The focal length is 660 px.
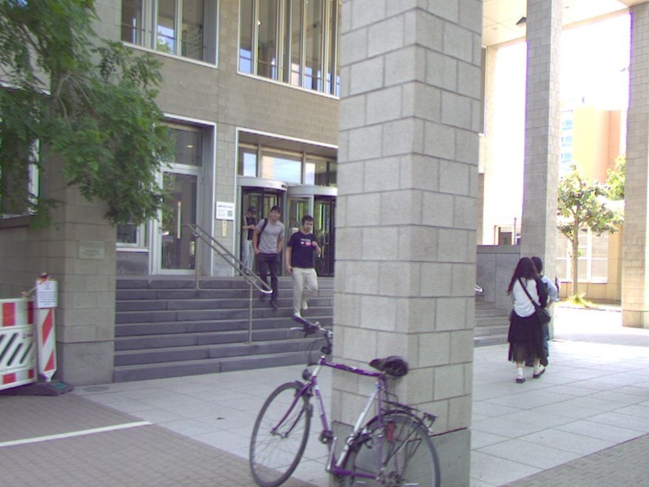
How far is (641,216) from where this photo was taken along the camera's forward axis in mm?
18984

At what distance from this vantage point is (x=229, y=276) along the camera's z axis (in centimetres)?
1410

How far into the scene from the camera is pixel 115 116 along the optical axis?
607cm

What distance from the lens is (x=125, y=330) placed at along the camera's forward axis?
9.35 metres

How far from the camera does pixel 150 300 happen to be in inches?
406

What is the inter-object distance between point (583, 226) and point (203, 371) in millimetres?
33252

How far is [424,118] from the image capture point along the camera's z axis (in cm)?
388

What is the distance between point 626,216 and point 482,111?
1671 centimetres

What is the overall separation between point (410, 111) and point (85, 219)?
5.37 metres

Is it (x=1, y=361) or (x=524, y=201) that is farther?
(x=524, y=201)

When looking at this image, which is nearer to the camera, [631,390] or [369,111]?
[369,111]

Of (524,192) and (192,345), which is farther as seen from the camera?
(524,192)

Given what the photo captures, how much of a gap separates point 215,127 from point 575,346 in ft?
30.1

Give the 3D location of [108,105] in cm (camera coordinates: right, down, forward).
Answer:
(-189, -115, 578)

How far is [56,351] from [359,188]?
5.40 meters

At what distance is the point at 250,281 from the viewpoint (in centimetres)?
1017

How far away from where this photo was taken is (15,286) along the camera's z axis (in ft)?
30.3

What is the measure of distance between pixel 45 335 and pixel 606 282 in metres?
33.2

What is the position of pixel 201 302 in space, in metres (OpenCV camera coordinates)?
(-2.05, 0.95, 10.92)

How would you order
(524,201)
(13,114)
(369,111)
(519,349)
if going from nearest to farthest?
1. (369,111)
2. (13,114)
3. (519,349)
4. (524,201)

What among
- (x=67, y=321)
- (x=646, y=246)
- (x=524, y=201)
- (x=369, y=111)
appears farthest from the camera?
(x=646, y=246)

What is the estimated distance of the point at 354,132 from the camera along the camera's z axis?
4207 millimetres

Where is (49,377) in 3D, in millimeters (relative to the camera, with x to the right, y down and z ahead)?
(-3442, 1606, 8125)
